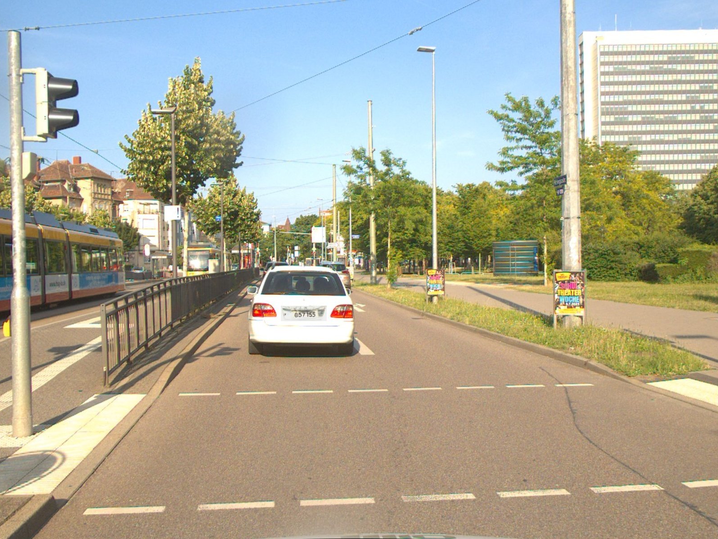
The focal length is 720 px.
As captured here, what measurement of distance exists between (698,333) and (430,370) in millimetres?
5821

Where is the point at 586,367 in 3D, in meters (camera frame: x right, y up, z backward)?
(3.37, -1.38, -10.72)

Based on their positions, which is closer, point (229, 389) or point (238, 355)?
point (229, 389)

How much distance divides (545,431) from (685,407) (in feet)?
6.54

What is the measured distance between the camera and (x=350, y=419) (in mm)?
7314

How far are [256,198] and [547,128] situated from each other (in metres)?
15.9

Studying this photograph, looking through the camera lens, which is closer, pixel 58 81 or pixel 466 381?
pixel 58 81

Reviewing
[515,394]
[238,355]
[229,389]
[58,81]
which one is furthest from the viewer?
[238,355]

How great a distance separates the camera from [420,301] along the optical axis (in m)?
26.6

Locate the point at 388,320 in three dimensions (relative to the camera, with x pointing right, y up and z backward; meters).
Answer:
(0.81, -1.35, -19.91)

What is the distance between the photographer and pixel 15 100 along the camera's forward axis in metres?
6.42

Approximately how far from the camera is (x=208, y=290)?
73.0 ft

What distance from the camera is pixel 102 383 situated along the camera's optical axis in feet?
30.0

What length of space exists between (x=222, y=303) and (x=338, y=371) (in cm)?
1524

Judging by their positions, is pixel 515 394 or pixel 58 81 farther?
pixel 515 394

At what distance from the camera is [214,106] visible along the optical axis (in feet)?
66.6

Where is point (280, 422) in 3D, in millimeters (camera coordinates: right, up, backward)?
(-787, -1458, -7255)

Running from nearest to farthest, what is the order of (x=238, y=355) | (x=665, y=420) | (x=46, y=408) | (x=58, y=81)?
(x=58, y=81), (x=665, y=420), (x=46, y=408), (x=238, y=355)

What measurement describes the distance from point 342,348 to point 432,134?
1442 centimetres

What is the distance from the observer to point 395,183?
115ft

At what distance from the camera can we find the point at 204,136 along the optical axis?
1977cm

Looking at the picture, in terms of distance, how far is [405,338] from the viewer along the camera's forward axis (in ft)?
49.6

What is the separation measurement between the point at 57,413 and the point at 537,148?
29.9 m
